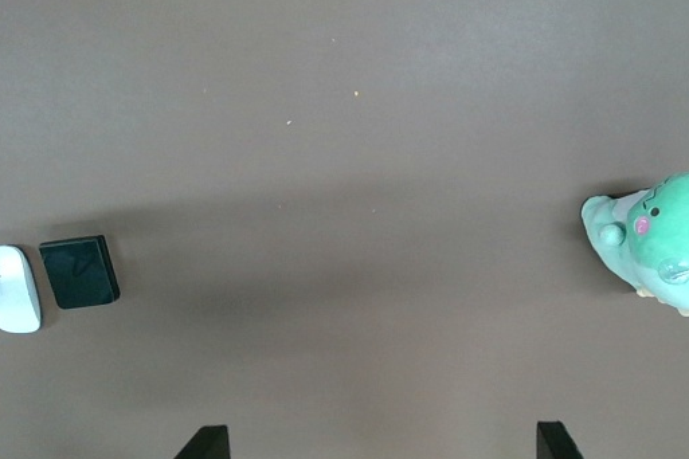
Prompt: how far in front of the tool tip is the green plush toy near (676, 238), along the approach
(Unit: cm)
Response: 28.4 centimetres

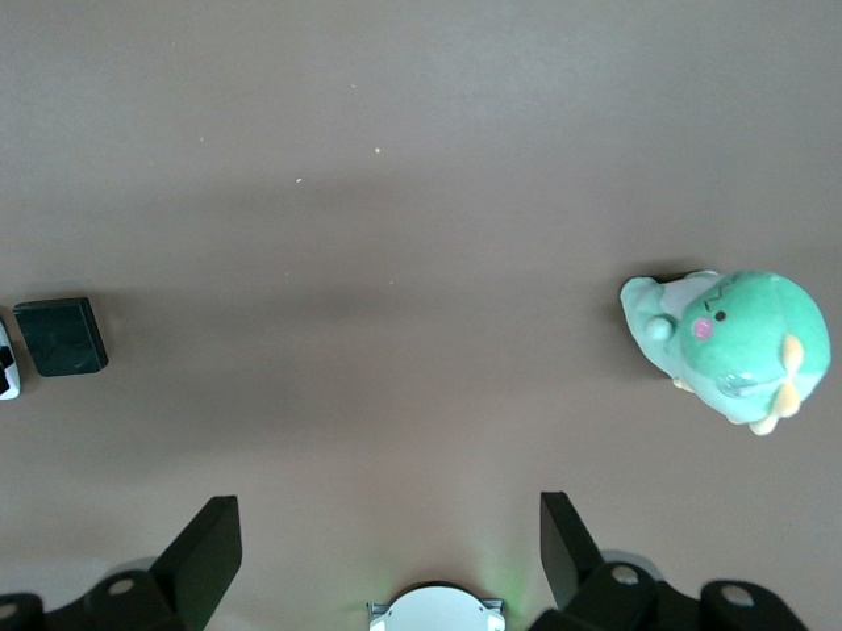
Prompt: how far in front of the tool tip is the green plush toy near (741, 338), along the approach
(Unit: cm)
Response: 22.0 centimetres

